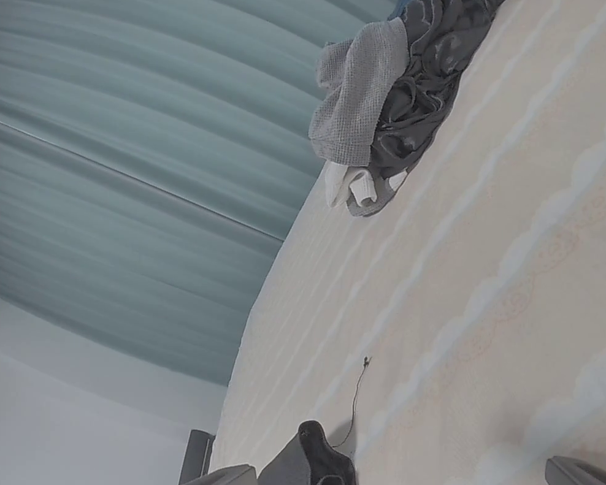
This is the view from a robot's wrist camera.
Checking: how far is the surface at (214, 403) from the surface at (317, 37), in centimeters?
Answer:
The distance is about 267.7 cm.
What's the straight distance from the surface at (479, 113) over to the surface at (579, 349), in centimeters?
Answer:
About 22.2 cm, straight-line.
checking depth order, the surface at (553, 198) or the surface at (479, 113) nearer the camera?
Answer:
The surface at (553, 198) is closer.
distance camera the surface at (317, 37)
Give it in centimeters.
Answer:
Maybe 137.7 cm.
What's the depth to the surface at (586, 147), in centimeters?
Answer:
Depth: 11.3 cm.
